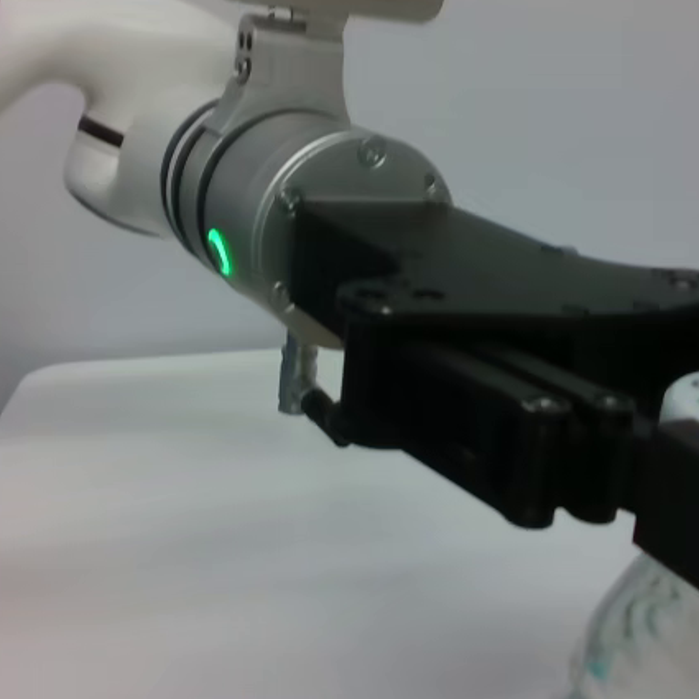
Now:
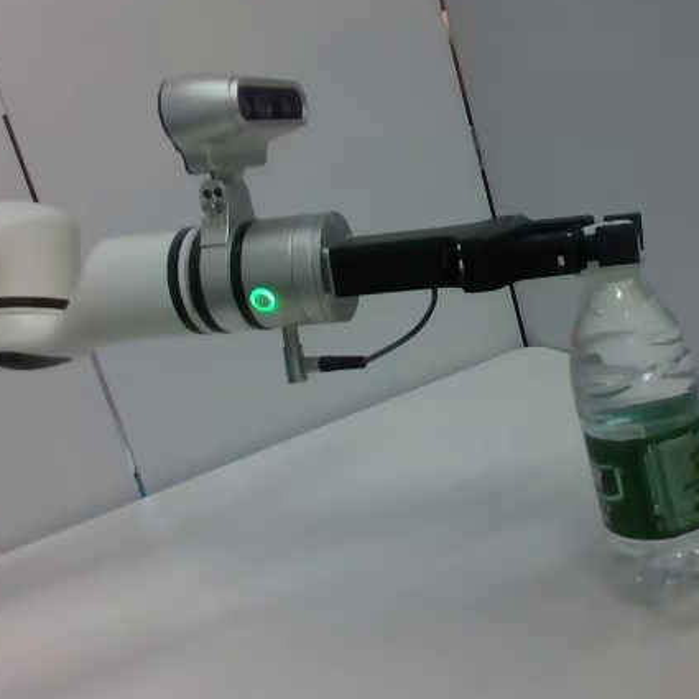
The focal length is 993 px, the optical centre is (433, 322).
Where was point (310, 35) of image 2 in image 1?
out of view
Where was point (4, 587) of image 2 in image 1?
[111, 402]
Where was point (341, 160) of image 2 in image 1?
[647, 15]
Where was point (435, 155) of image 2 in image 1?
out of view
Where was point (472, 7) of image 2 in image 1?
out of view
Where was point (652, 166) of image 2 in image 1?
out of view
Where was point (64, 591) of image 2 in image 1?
[163, 435]
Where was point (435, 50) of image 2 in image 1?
out of view
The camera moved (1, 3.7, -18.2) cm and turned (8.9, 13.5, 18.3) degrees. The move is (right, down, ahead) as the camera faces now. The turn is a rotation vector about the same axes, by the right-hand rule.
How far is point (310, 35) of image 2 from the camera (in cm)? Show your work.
In image 1: out of view, so can't triangulate
Estimated depth ≈ 90.3 cm
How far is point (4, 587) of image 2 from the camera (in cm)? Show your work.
In image 1: (111, 402)
Lens distortion: small
With the camera's turn undone = (111, 402) rotated by (-8.9, -13.5, -18.3) degrees = (-111, 731)
Disparity in y = 731 - 587 = 144 px
Pixels from centre = 731 - 322 = 409 px
Depth = (focal length · move down - pixels from centre · move ahead) / disparity = (993 · 3.7 - 409 · (-18.2)) / 144 = (3674.1 - (-7443.8)) / 144 = 11117.9 / 144 = 77.2 cm
